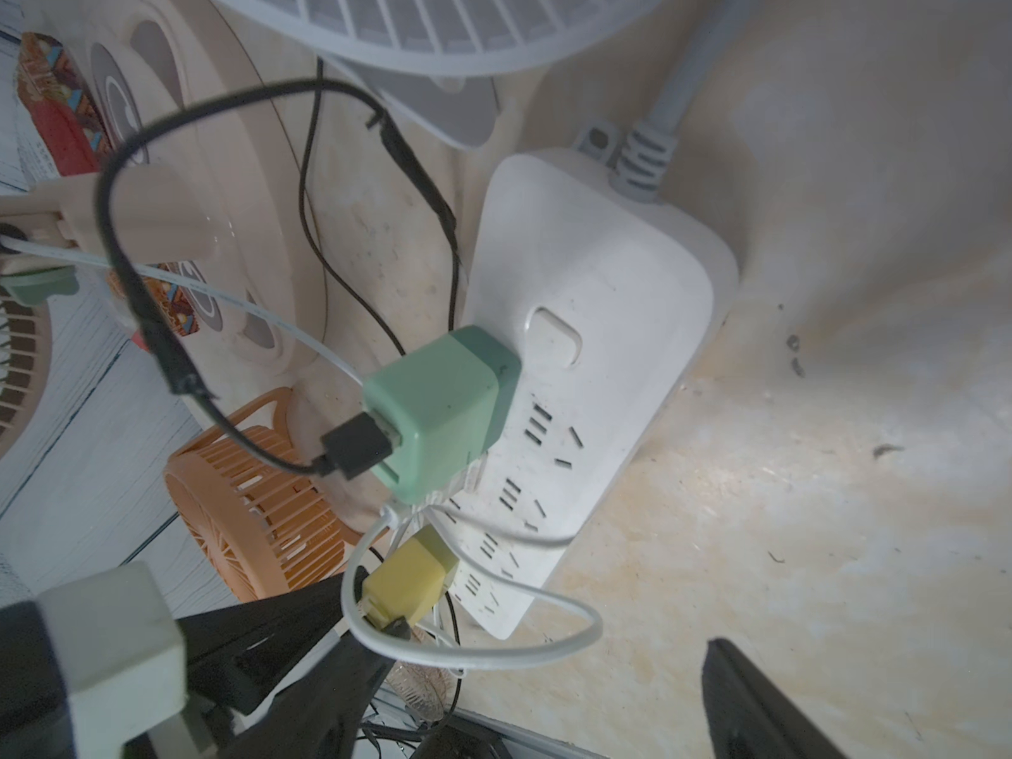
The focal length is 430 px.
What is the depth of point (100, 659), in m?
0.09
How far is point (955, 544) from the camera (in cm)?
11.4
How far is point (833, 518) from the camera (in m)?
0.13
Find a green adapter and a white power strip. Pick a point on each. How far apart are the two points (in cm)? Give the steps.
Green adapter: at (439, 396), depth ≈ 12.1 cm
White power strip: at (603, 280), depth ≈ 10.9 cm
Offset in the image plane ≈ 5.3 cm
Depth offset = 12.1 - 10.9 = 1.2 cm
Total distance = √(offset in the image plane² + depth offset²) = √(5.3² + 1.2²) = 5.4 cm
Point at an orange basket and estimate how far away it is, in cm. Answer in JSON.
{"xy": [266, 528], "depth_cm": 27.6}
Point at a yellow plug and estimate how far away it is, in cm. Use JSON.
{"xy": [405, 586], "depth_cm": 19.5}
